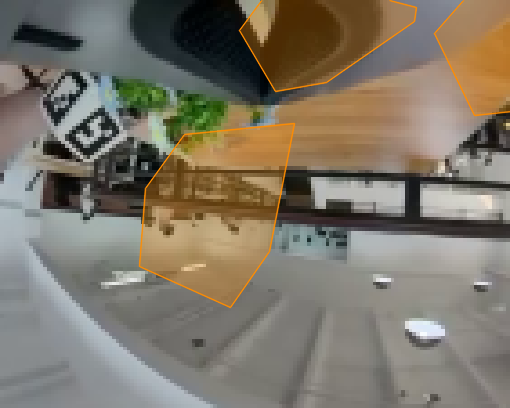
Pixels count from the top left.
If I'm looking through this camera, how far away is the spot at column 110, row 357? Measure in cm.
140 cm.
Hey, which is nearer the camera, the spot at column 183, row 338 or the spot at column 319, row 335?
The spot at column 183, row 338.
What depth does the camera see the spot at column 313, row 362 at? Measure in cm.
324 cm.
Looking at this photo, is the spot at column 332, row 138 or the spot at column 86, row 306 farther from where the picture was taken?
The spot at column 86, row 306.
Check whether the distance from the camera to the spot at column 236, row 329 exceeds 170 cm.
Yes.
